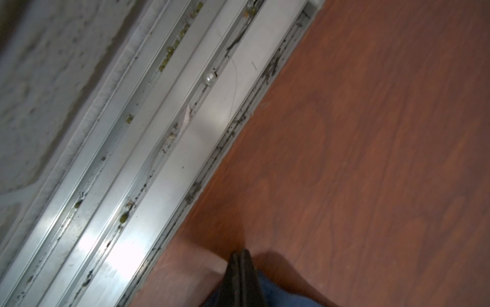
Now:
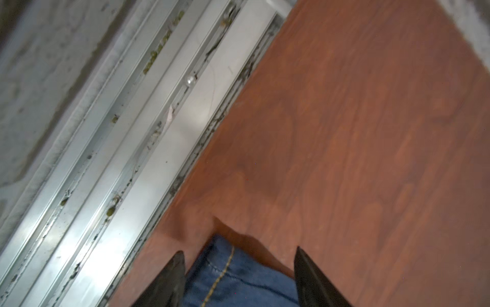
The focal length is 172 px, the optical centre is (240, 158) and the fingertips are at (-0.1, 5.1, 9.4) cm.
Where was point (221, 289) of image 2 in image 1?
out of view
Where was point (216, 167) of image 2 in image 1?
[238, 175]
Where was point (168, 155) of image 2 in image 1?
[185, 160]
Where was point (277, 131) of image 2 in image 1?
[307, 136]
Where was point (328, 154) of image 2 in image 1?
[366, 162]
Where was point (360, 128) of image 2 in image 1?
[405, 133]
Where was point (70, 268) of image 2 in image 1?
[83, 275]
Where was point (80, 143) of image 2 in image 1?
[94, 145]
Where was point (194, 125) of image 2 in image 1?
[213, 128]
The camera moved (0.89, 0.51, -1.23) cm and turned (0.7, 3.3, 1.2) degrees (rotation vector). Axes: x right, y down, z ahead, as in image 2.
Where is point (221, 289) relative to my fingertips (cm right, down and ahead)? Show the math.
Match in image 1: out of view, so can't triangulate
Depth by eye ≈ 11.3 cm
Right of the camera ≈ -1.3 cm
Down from the camera ≈ 8.1 cm
Offset = (right, down, depth) − fingertips = (-1.3, 8.1, 11.3) − (-0.1, 5.1, 9.4) = (-1.2, 3.0, 1.9) cm
Between the fingers? no
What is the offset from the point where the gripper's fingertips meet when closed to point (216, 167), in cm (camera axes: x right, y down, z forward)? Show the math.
Match in image 1: (238, 175)
Lens distortion: small
With the camera's turn undone = (238, 175) rotated by (-0.7, -3.3, -1.2) degrees = (228, 177)
Parallax in x = 228 − 216 = 12 px
Pixels from centre = 228 − 240 = -12 px
Depth = (focal length × move right − pixels from centre × move ahead) / parallax = (172 × 0.89 − (-12) × (-1.23)) / 12 = (153.08 − 14.76) / 12 = 138.32 / 12 = 11.5 cm
Right of the camera = (x − centre x) × depth / focal length = (216 − 240) × 11.5 / 172 = -1.6 cm
Down from the camera = (y − centre y) × depth / focal length = (167 − 158) × 11.5 / 172 = 0.6 cm
Offset = (right, down, depth) − fingertips = (-1.6, 0.6, 11.5) − (-0.1, 5.1, 9.4) = (-1.5, -4.5, 2.1) cm
Between the fingers? no
